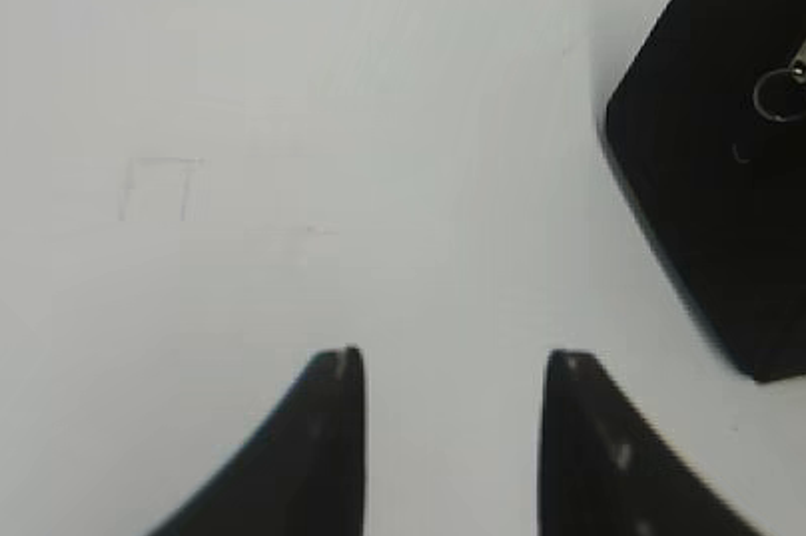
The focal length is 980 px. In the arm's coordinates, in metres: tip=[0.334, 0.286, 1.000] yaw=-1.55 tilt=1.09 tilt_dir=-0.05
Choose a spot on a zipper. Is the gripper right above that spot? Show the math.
Zipper: pixel (799, 70)
Spot straight below the gripper: below the image
Offset right in the image ≈ 0.138 m
Offset up in the image ≈ 0.199 m
Image right, in the arm's axes = (cos(yaw), sin(yaw)) = (cos(-1.55), sin(-1.55)) = (0.021, -1.000)
Image up, in the arm's axes = (-sin(yaw), cos(yaw)) = (1.000, 0.021)
Move = offset right * image right + offset up * image up = 0.138 * (0.021, -1.000) + 0.199 * (1.000, 0.021) = (0.202, -0.134) m
New position = tip + move = (0.334, 0.286) + (0.202, -0.134) = (0.536, 0.152) m
Length of the move = sqrt(0.202^2 + (-0.134)^2) = 0.242 m
Lined up (within 0.02 m)? 0.242 >= 0.02, so no
